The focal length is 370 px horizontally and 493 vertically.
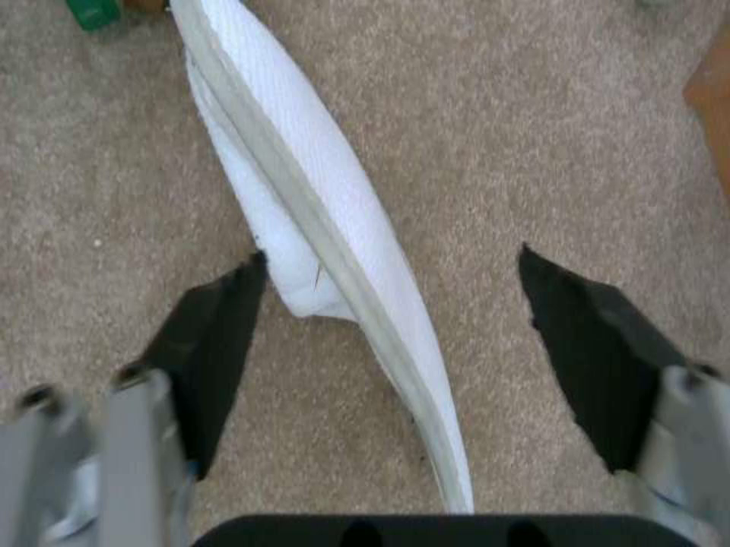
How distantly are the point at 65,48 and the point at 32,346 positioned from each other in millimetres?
111

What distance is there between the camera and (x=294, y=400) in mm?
230

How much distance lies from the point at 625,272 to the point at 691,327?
4.57 inches

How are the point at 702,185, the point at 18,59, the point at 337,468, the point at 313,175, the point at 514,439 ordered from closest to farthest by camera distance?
the point at 313,175
the point at 18,59
the point at 337,468
the point at 514,439
the point at 702,185

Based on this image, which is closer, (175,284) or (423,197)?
(175,284)

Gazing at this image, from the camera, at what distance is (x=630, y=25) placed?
1.148ft

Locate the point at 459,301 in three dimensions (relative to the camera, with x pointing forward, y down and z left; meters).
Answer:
(0.276, 0.016, -0.070)

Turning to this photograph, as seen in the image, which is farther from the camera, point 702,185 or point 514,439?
point 702,185

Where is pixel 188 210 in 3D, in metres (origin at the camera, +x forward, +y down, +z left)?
(0.205, -0.026, 0.098)

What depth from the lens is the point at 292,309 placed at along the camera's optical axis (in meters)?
0.22

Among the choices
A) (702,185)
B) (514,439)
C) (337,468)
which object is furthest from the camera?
(702,185)

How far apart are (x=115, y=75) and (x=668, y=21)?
48.4cm

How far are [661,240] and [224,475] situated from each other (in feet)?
1.39

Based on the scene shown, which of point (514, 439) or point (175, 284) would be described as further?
point (514, 439)

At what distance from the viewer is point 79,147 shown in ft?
0.61

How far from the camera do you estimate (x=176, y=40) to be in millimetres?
201

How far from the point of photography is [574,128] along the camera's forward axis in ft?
1.06

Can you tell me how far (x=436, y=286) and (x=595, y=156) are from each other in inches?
7.44

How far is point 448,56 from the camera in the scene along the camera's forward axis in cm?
27.1

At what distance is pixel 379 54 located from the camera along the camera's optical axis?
0.25m

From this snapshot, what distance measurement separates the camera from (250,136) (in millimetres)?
129

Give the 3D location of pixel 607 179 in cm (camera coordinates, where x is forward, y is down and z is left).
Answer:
(33.8, -6.4, -22.3)

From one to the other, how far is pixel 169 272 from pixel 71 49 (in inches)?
3.70
